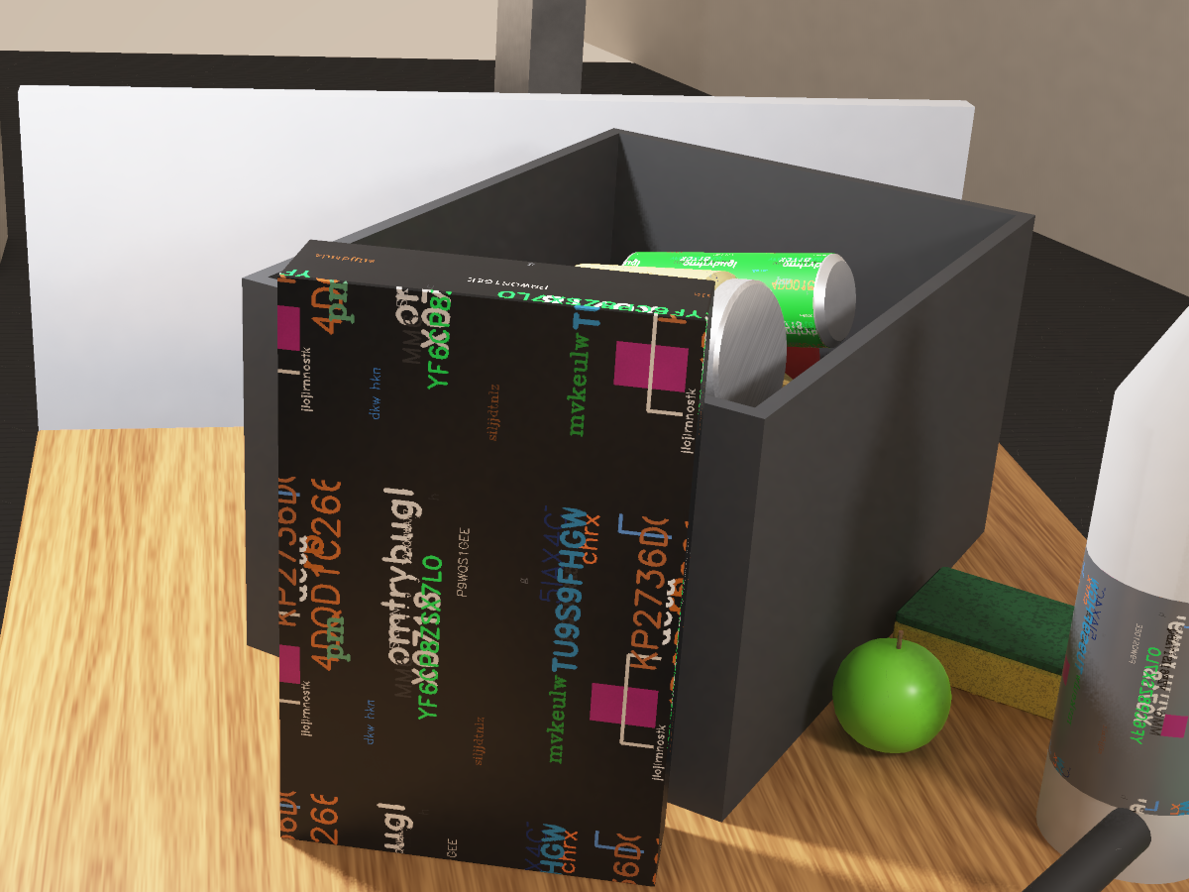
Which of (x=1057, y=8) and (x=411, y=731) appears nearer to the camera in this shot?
(x=411, y=731)

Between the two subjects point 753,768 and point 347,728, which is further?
point 753,768

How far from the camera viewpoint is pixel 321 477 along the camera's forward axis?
2.776ft

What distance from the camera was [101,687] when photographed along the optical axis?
1.041m

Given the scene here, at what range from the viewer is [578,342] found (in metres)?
0.805

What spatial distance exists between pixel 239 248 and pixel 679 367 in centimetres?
69.9

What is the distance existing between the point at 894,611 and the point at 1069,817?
8.66 inches

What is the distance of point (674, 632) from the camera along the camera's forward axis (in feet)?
2.803

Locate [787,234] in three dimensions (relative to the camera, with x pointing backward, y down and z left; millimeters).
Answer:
(-1274, -140, -128)

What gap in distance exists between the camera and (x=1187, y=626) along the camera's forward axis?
880 mm

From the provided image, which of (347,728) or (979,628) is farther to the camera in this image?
(979,628)

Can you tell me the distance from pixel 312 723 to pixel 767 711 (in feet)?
0.771

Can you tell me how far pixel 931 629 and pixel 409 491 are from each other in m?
0.376

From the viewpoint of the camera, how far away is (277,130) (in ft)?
4.575

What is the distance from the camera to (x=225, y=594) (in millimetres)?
1143

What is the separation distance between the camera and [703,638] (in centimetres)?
93.0

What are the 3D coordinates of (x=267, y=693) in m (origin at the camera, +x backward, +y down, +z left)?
(-1.046, 0.134, 0.178)
